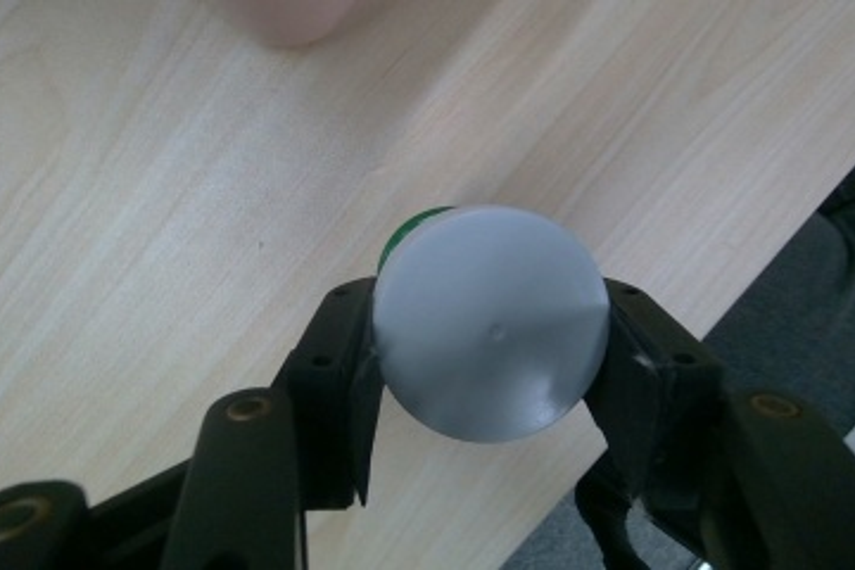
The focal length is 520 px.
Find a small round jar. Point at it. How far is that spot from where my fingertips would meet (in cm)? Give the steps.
Where the fingertips would meet: pixel (476, 319), depth ≈ 11.4 cm
Small round jar: pixel (492, 324), depth ≈ 7.8 cm
Ahead = object depth − fingertip depth = 7.8 − 11.4 = -3.6 cm
Right of the fingertips ≈ -0.1 cm
Down from the fingertips ≈ -0.2 cm
Total distance = √(ahead² + right² + down²) = √((-3.6)² + (-0.1)² + (-0.2)²) = 3.6 cm
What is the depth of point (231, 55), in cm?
17.2
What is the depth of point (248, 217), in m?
0.182
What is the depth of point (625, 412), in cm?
8.0
